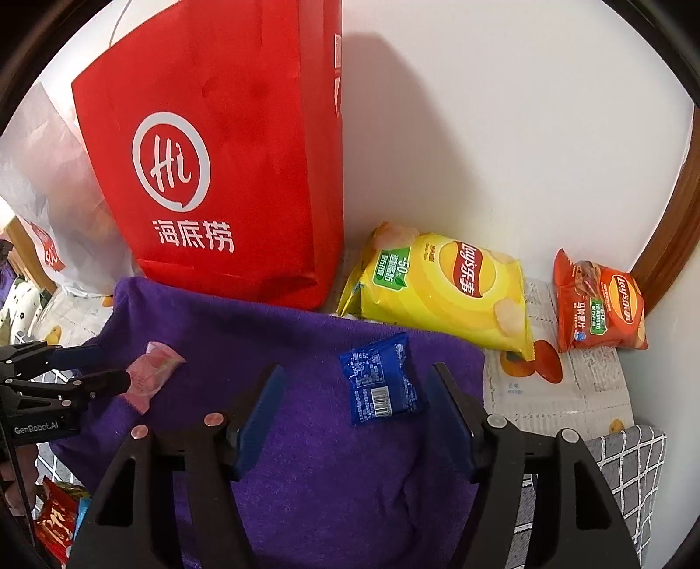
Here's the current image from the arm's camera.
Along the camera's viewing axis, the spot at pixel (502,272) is 24 centimetres out.
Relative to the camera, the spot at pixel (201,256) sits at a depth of 21 centimetres.
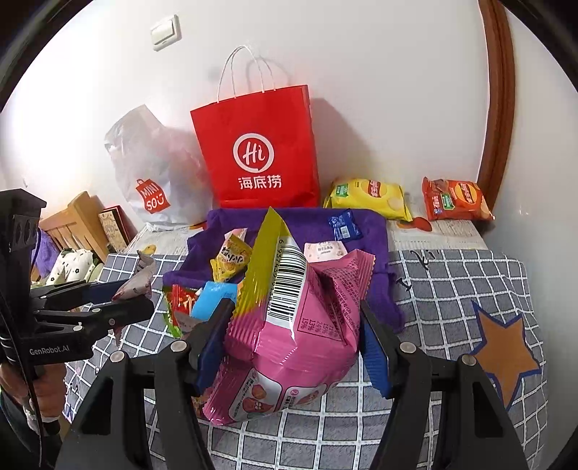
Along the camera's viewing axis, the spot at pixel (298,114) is 34 centimetres out.
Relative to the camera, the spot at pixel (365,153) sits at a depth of 48 centimetres.
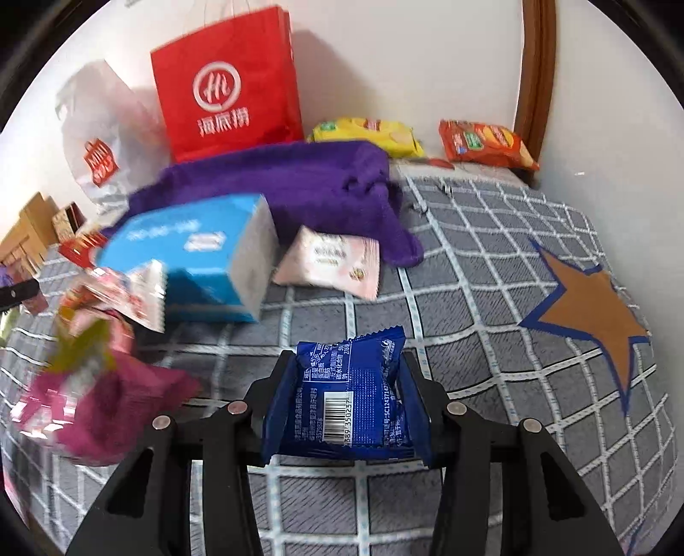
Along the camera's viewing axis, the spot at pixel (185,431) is 6 centimetres out.
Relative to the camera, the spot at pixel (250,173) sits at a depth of 34 centimetres.
